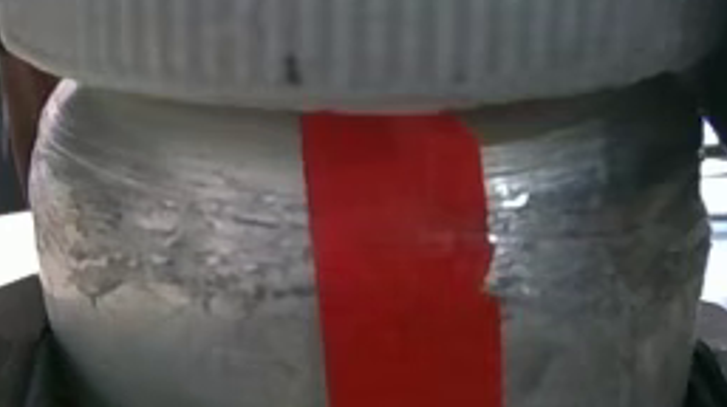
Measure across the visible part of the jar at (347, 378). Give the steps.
True size ≈ 4.1 cm
Endpoints: (69, 378), (685, 378)
Size in pixels = 685 − 69 = 616 px
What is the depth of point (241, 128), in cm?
6.3
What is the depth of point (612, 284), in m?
0.065
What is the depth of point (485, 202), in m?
0.062
